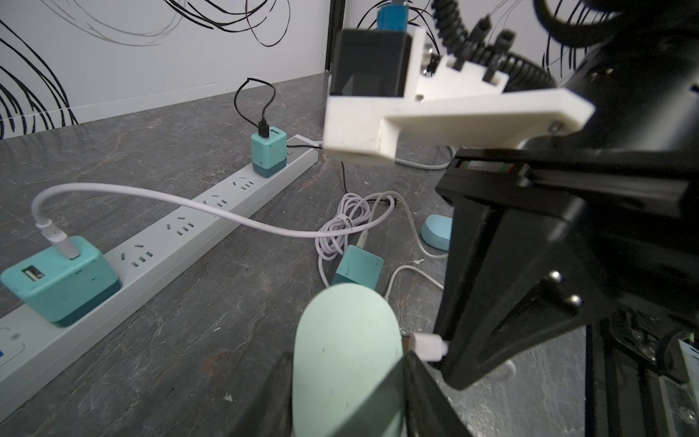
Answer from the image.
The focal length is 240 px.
Of the two, the power strip at (158, 243) and the mint-green earbud case at (347, 352), the farther is the power strip.
The Euclidean distance from the desk at (189, 340) to the power strip at (158, 243) measures 8.8 centimetres.
Checking the desk at (189, 340) against the spot at (309, 353), the one with less depth is the spot at (309, 353).
Measured from the camera, the spot at (300, 133) is 46.4 centimetres away.
The z-distance from the camera to the spot at (458, 73) is 11.5 centimetres.
The actual distance between the mint-green earbud case at (347, 352) and the spot at (354, 111) is close to 8.8 centimetres.
A string stretched from the spot at (458, 73) to the spot at (300, 133) would measure 38.7 centimetres.
